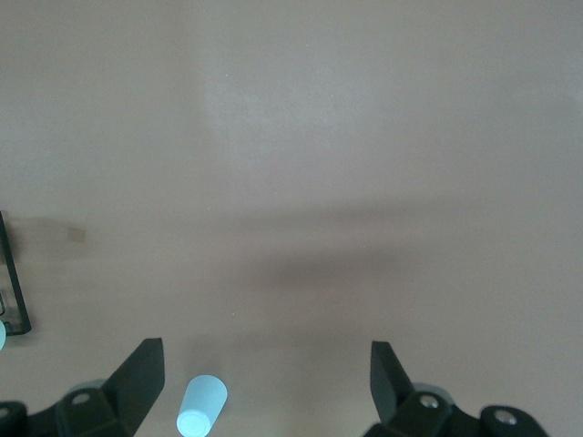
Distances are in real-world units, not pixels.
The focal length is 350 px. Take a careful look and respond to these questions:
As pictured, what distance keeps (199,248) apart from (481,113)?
19.92 inches

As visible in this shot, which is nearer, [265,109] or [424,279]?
[265,109]

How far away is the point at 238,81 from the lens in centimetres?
54.8

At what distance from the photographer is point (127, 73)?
0.55 metres

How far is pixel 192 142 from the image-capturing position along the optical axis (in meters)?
0.57

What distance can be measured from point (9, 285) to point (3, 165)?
0.21 m

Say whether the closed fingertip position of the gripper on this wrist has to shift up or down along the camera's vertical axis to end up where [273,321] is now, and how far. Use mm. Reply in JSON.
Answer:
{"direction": "down", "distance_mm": 120}

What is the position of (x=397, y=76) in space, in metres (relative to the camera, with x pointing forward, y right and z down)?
(0.539, 0.160, -0.221)

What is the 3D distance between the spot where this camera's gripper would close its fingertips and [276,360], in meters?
0.51

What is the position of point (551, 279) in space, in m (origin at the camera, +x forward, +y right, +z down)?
(0.590, 0.436, 0.100)

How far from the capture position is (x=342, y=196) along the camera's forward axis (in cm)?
57.6

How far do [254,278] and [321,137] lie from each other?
0.26 m

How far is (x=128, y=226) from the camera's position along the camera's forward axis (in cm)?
59.9

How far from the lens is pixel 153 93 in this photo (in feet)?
1.82

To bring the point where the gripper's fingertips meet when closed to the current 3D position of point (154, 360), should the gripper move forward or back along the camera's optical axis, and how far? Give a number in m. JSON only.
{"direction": "back", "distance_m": 0.024}

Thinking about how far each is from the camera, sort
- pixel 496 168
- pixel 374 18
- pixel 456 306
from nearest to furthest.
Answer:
pixel 374 18
pixel 496 168
pixel 456 306

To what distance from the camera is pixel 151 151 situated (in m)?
0.57

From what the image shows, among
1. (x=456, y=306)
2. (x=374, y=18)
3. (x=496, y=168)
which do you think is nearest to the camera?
(x=374, y=18)

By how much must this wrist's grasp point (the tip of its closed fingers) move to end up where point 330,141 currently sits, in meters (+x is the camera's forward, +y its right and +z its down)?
(0.397, 0.069, -0.184)

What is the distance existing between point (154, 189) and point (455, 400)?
2.142 feet

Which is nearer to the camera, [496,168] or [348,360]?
[496,168]

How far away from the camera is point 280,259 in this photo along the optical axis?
60.0 cm

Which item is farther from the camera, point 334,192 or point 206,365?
point 206,365

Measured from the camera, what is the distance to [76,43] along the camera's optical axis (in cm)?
54.6

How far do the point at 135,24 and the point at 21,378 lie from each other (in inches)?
26.39

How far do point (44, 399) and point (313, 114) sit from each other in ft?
2.39

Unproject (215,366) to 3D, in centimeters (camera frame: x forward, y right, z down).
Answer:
(64.3, -14.4, 26.9)
